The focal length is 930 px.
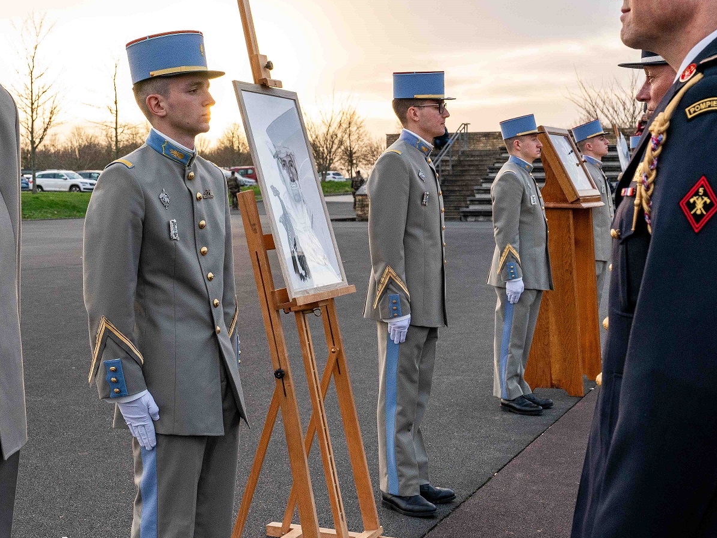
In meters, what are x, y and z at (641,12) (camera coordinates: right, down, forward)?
(0.54, -0.49, 1.82)

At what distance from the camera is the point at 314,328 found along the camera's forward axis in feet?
34.8

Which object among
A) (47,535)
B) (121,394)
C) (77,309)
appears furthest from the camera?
(77,309)

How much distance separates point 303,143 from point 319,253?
21.6 inches

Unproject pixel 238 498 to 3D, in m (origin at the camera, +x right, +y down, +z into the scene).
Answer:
(-0.65, 1.23, 5.00)

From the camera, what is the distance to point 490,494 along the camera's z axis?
5.16 meters

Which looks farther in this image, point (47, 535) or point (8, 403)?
point (47, 535)

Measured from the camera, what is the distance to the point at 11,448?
7.69ft

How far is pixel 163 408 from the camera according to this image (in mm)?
3138

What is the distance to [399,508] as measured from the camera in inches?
193

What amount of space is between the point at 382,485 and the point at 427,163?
5.92ft

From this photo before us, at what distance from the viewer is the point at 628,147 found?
12.1 meters

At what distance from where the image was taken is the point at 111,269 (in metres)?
3.05

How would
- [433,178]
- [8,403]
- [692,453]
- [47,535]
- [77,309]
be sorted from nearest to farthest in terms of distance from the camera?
1. [692,453]
2. [8,403]
3. [47,535]
4. [433,178]
5. [77,309]

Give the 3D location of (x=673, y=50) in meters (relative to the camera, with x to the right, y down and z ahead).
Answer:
(0.62, -0.43, 1.87)

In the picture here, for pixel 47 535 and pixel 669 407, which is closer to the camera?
pixel 669 407

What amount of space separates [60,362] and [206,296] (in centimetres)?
553

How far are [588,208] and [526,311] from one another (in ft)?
4.06

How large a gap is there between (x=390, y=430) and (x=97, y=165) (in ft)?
204

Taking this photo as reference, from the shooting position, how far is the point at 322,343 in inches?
378

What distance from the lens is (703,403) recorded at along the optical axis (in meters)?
1.54

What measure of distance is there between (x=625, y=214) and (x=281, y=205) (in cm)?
228
